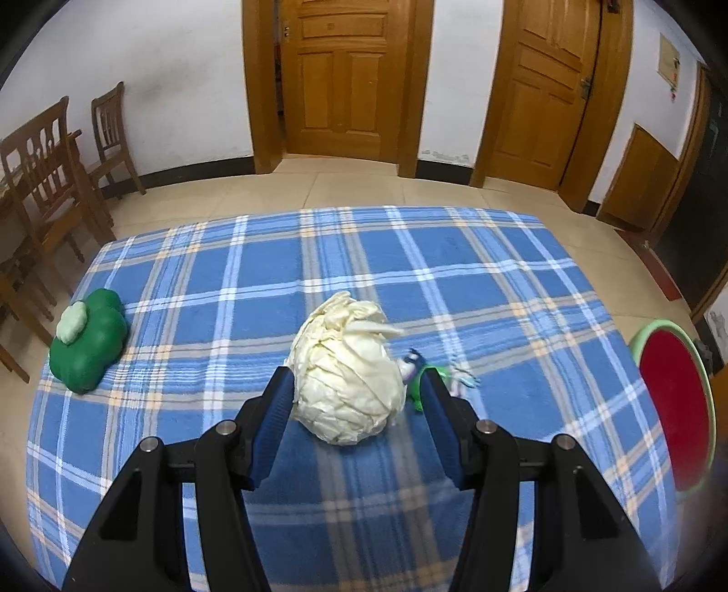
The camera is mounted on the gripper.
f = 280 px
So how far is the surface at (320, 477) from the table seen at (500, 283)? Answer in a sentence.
The surface at (320, 477) and the table seen at (500, 283) are 196 mm apart.
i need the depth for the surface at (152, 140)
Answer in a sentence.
Looking through the camera, the surface at (152, 140) is about 1275 mm away.
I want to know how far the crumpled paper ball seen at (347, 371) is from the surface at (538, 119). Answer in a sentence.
The Euclidean distance from the crumpled paper ball seen at (347, 371) to the surface at (538, 119) measures 2115 mm.
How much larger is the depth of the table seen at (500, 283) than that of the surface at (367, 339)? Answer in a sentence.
Taking the surface at (367, 339) as the reference, the table seen at (500, 283) is farther away by 94 mm.
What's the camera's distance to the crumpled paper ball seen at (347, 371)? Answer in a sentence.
The distance between the camera and the crumpled paper ball seen at (347, 371) comes out to 113 mm.
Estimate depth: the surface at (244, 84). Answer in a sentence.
The camera is separated from the surface at (244, 84) by 1107 mm.
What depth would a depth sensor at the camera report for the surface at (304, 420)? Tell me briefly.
The depth at the surface at (304, 420) is 118 mm.
